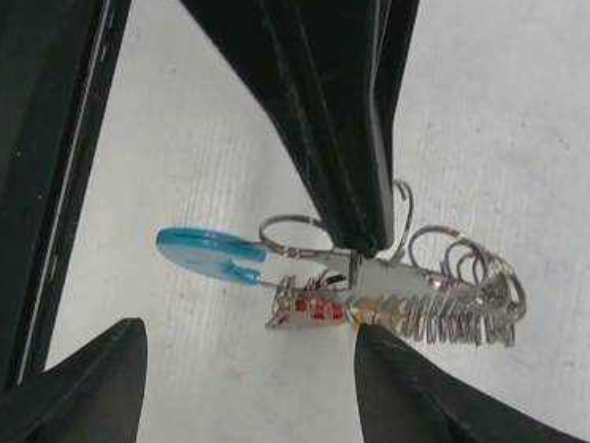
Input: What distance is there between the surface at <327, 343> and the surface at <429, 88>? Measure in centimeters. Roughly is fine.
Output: 17 centimetres
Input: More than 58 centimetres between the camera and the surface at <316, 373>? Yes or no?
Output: no
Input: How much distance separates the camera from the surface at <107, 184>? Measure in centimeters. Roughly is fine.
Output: 41 centimetres
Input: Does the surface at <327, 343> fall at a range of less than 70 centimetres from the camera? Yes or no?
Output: yes
